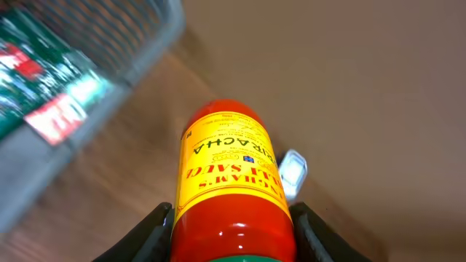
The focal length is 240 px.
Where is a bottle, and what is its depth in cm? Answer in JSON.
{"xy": [234, 225], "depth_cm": 7.7}
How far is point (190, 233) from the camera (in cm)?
7.9
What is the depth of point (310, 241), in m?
0.06
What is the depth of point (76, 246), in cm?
40.7
